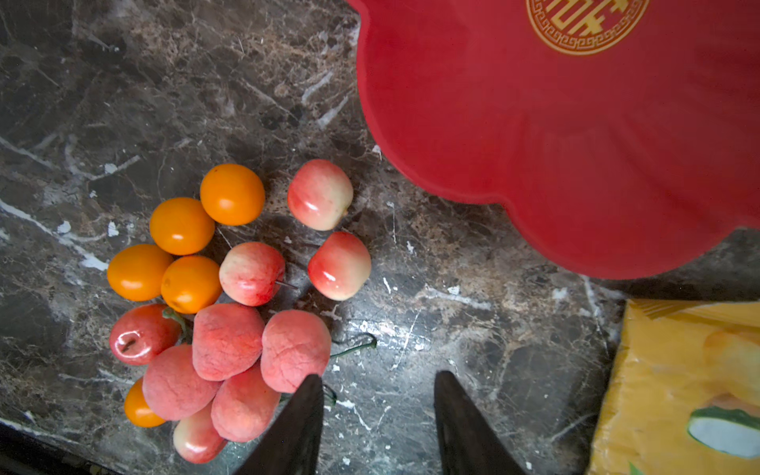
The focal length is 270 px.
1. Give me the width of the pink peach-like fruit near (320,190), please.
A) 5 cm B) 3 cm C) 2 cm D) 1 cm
B)
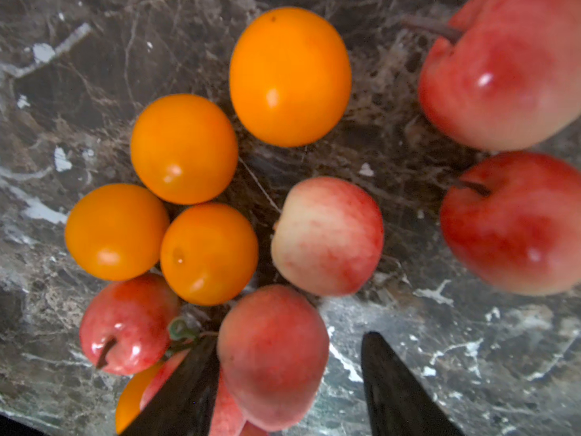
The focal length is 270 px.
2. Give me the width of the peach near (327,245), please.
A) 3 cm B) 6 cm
A)
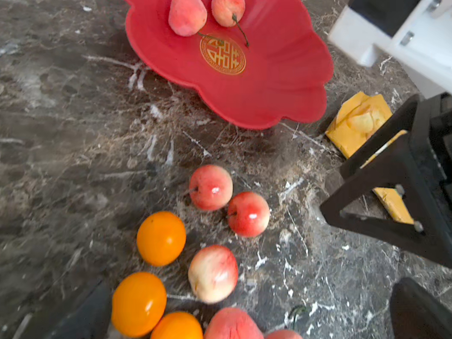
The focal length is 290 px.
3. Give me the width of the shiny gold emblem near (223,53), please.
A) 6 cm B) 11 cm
A)
